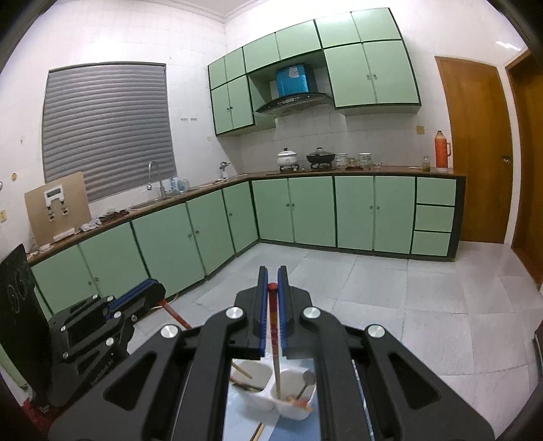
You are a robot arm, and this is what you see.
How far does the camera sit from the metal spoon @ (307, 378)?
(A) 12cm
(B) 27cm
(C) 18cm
B

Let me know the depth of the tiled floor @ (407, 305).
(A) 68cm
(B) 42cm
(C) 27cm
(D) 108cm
D

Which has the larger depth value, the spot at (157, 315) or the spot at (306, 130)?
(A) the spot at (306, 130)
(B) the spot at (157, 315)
A

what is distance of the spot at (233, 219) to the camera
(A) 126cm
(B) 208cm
B

